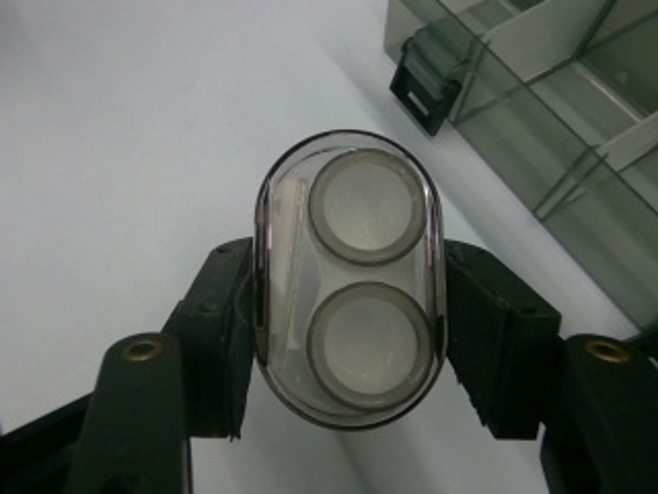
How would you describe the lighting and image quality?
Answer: Dim, slightly soft and grainy
which one closer to camera, the spot at pixel (352, 143) or the black latch at pixel (422, 73)?
Answer: the spot at pixel (352, 143)
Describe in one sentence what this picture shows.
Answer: A dark gripper holds a clear oval case with two round pieces inside above a white surface, with part of a transparent compartment box at the upper right.
Which sits in front relative to the camera, the spot at pixel (504, 309) or the spot at pixel (539, 50)?
Answer: the spot at pixel (504, 309)
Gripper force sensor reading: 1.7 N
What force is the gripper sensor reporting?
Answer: The gripper force sensor reports 1.7 N.
Say the depth of the spot at pixel (301, 377). Roughly is fine.
Answer: about 8cm
